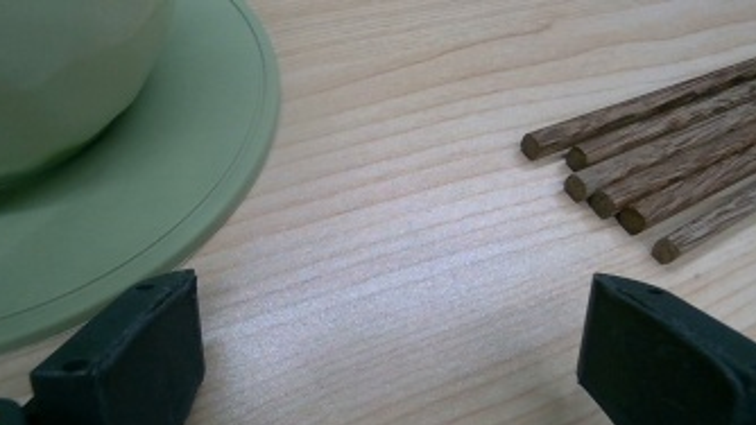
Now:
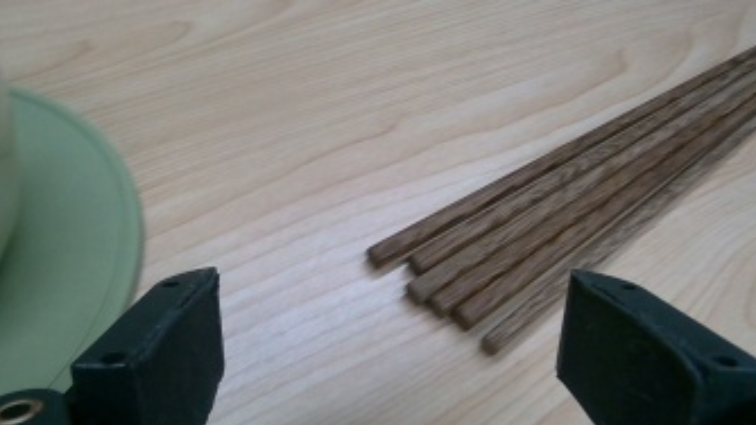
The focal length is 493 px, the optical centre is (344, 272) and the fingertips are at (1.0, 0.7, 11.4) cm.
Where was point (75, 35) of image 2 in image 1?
out of view
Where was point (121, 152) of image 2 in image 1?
[260, 19]
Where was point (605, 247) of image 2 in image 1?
out of view
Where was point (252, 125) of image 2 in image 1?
[395, 9]
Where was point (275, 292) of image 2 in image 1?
[417, 169]
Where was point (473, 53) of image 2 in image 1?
out of view
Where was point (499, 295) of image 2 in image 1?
[679, 198]
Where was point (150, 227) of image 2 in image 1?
[287, 91]
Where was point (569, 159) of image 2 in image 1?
out of view
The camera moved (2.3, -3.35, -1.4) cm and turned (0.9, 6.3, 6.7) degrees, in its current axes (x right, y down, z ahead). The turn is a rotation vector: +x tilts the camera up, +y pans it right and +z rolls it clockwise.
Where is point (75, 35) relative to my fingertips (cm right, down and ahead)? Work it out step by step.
Match in image 1: out of view, so can't triangulate
Estimated depth ≈ 20.4 cm
Right of the camera ≈ -11.3 cm
Down from the camera ≈ -9.9 cm
Offset = (right, down, depth) − fingertips = (-11.3, -9.9, 20.4) − (1.0, 0.7, 11.4) = (-12.3, -10.6, 9.0) cm
Between the fingers? no
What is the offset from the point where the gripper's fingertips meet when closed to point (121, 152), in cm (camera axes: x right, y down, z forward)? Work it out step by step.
Match in image 1: (260, 19)
Lens distortion: small
With the camera's turn undone = (260, 19) rotated by (-0.9, -6.3, -6.7) degrees = (174, 37)
Disparity in y = 37 − 152 = -115 px
Pixels from centre = 37 − 272 = -235 px
Depth = (focal length × move down − pixels from centre × move ahead) ÷ disparity = (493 × (-3.35) − (-235) × (-1.4)) ÷ (-115) = (-1651.55 − 329) ÷ (-115) = -1980.55 ÷ (-115) = 17.2 cm
Right of the camera = (x − centre x) × depth ÷ focal length = (121 − 344) × 17.2 ÷ 493 = -7.8 cm
Down from the camera = (y − centre y) × depth ÷ focal length = (152 − 272) × 17.2 ÷ 493 = -4.2 cm
Offset = (right, down, depth) − fingertips = (-7.8, -4.2, 17.2) − (1.0, 0.7, 11.4) = (-8.8, -4.9, 5.8) cm
Between the fingers? no
